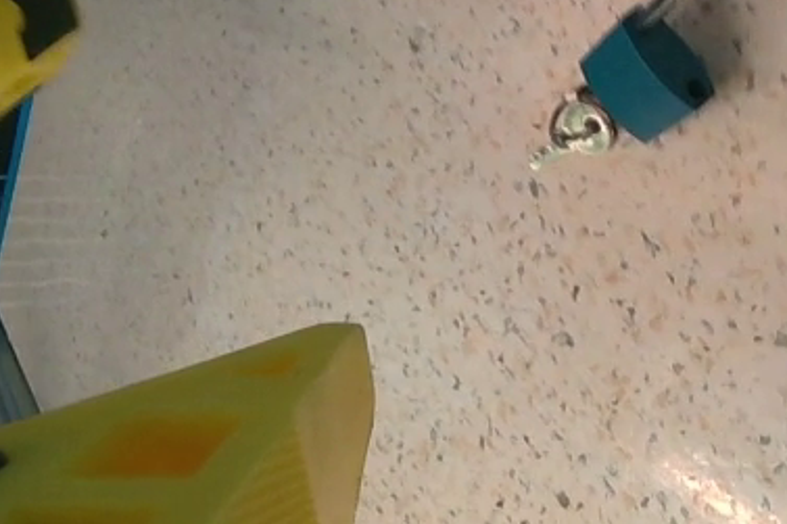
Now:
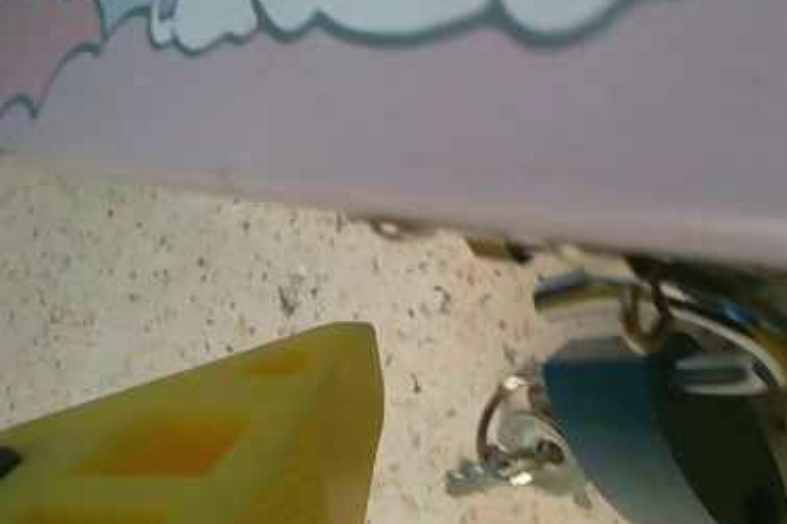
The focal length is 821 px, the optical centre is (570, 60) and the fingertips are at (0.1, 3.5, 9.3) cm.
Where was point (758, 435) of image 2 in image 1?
[685, 47]
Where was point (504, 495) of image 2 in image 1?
[571, 161]
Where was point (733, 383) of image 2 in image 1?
[659, 4]
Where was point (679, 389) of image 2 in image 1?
[641, 26]
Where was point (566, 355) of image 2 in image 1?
[590, 52]
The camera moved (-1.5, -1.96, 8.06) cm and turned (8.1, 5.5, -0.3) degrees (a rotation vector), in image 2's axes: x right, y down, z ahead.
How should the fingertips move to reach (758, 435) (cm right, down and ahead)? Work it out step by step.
In image 1: (685, 47)
Lens distortion: small
Corrected for the turn = (685, 47) rotated by (-8.1, -5.5, 0.3) degrees = (606, 164)
Parallax in y = 164 - 435 = -271 px
Pixels from centre = 164 - 60 = 104 px
Depth = (focal length * move down - pixels from centre * move ahead) / parallax = (821 * (-1.96) - 104 * 8.06) / (-271) = (-1609.16 - 838.24) / (-271) = -2447.4 / (-271) = 9.0 cm
Right of the camera = (x - centre x) * depth / focal length = (758 - 570) * 9.0 / 821 = 2.1 cm
Down from the camera = (y - centre y) * depth / focal length = (435 - 60) * 9.0 / 821 = 4.1 cm
Offset = (right, down, depth) - fingertips = (2.1, 4.1, 9.0) - (0.1, 3.5, 9.3) = (2.0, 0.6, -0.3) cm
Would closing now pinch that exact spot? yes
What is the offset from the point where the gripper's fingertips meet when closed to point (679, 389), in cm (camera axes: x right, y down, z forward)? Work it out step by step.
In image 1: (641, 26)
Lens distortion: small
Corrected for the turn = (641, 26) rotated by (-8.1, -5.5, 0.3) degrees = (562, 143)
Parallax in y = 143 - 389 = -246 px
Pixels from centre = 143 - 60 = 83 px
Depth = (focal length * move down - pixels from centre * move ahead) / parallax = (821 * (-1.96) - 83 * 8.06) / (-246) = (-1609.16 - 668.98) / (-246) = -2278.14 / (-246) = 9.3 cm
Right of the camera = (x - centre x) * depth / focal length = (679 - 570) * 9.3 / 821 = 1.2 cm
Down from the camera = (y - centre y) * depth / focal length = (389 - 60) * 9.3 / 821 = 3.7 cm
Offset = (right, down, depth) - fingertips = (1.2, 3.7, 9.3) - (0.1, 3.5, 9.3) = (1.1, 0.2, 0.0) cm
Would closing now pinch that exact spot? yes
